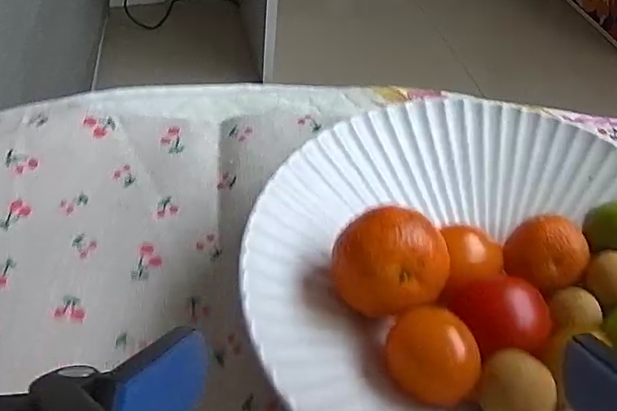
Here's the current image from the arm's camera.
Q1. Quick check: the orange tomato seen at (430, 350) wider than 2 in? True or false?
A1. false

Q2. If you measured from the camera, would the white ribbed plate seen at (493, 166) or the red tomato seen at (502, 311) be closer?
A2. the red tomato

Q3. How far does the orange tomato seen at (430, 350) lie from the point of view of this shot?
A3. approx. 8.2 in

